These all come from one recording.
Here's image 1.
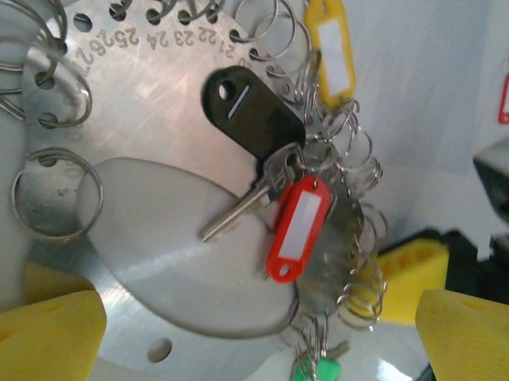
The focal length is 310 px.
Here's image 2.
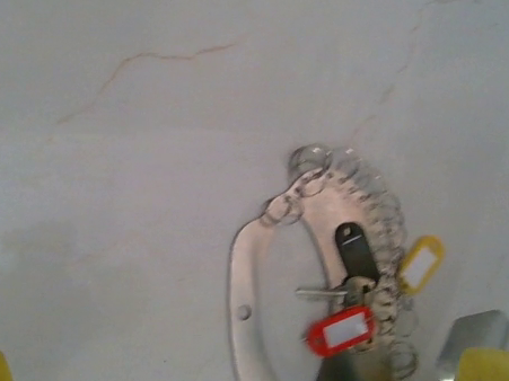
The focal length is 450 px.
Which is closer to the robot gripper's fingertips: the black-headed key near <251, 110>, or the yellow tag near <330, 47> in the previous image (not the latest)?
black-headed key

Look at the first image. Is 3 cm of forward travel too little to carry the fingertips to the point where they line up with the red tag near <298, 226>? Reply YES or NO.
YES

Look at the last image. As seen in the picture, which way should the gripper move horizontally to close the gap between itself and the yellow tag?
right

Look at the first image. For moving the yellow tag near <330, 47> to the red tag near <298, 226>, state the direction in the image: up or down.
down

